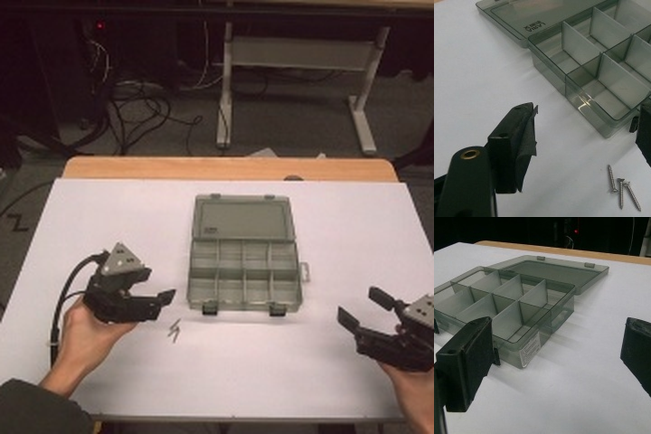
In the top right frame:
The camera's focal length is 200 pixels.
depth of the screws at column 621, row 187
(Unit: centimetres) Digits only.
Answer:
16.0
depth of the spot at column 546, row 201
(Unit: centimetres) Digits only.
Answer:
16.1
depth of the spot at column 533, row 175
(Unit: centimetres) Digits only.
Answer:
17.3
depth of the spot at column 614, row 137
(Unit: centimetres) Digits only.
Answer:
18.7
depth of the spot at column 608, row 33
(Unit: centimetres) Digits only.
Answer:
23.6
depth of the spot at column 452, row 37
(Unit: centimetres) Digits only.
Answer:
27.9
Camera distance of the spot at column 614, row 96? (Unit: centimetres) Digits only.
Answer:
21.2
